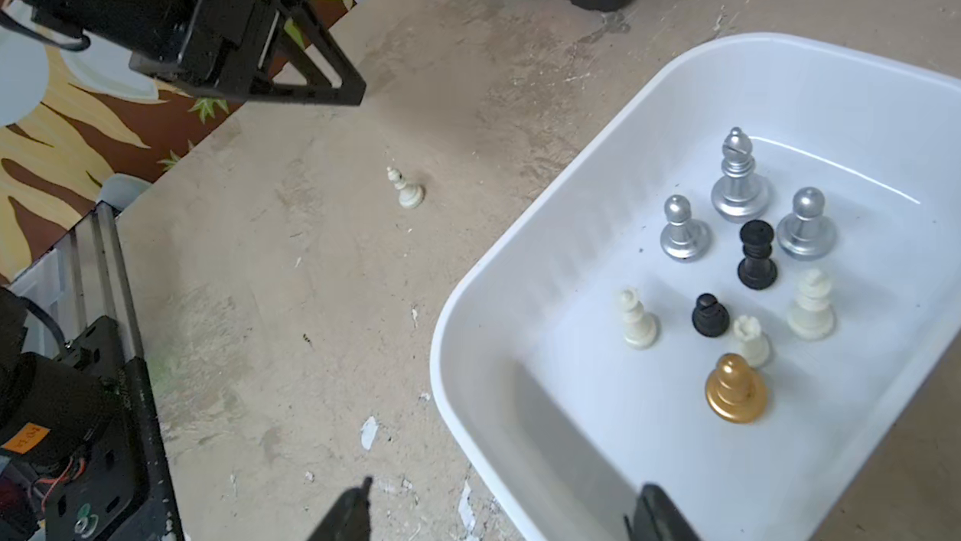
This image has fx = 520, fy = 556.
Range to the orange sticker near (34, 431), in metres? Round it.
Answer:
roughly 0.35 m
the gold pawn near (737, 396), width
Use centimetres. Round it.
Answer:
roughly 3 cm
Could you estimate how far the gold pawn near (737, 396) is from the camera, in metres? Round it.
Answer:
roughly 0.23 m
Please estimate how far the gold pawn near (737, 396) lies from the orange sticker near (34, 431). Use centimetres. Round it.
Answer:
roughly 44 cm
